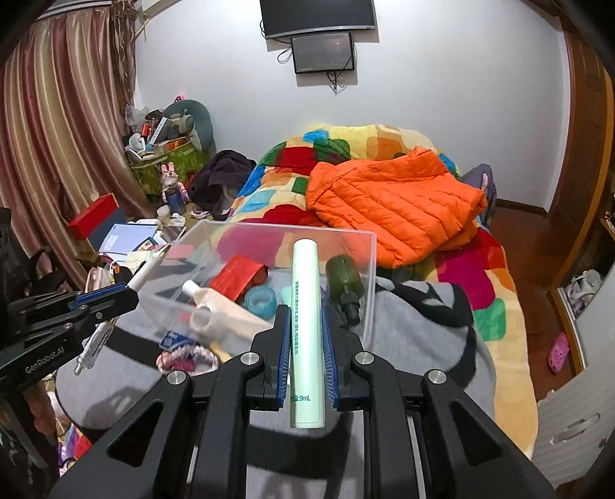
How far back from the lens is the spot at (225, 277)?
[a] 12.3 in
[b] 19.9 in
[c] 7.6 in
[a] 12.3 in
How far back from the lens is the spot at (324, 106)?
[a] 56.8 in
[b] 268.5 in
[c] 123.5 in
[a] 56.8 in
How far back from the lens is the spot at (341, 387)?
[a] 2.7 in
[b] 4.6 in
[a] 2.7 in
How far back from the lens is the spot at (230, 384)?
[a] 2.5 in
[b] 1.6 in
[a] 2.5 in
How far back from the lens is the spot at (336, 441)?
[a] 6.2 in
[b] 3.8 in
[a] 6.2 in
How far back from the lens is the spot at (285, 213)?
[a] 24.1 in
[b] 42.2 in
[a] 24.1 in
